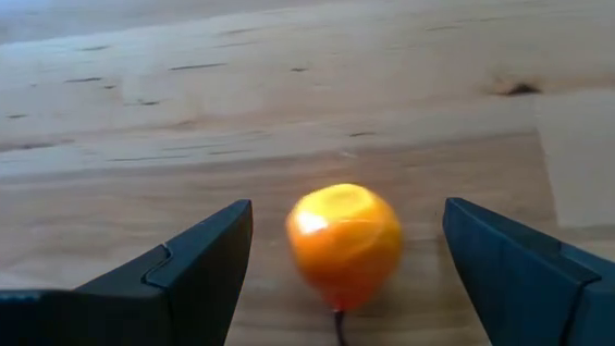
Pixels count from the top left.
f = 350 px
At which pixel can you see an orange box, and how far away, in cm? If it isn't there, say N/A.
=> N/A
